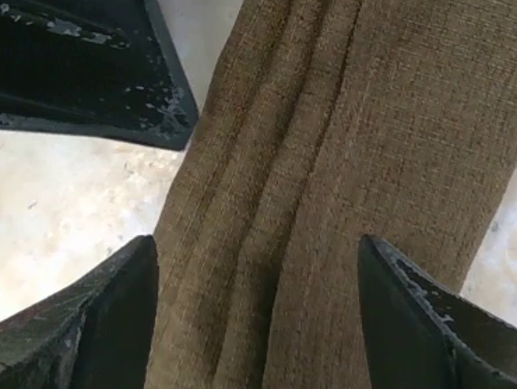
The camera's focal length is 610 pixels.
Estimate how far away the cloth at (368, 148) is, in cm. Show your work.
Physical size: about 8.9 cm
Opposite edges: (213, 81), (498, 204)
Size in the image = sqrt((498 - 213)^2 + (204 - 81)^2) = 310 px
Depth = focal length * physical size / size in the image = 610 * 8.9 / 310 = 17.5 cm
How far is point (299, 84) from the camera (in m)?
0.17
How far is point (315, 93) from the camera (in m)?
0.17
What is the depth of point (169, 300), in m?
0.18
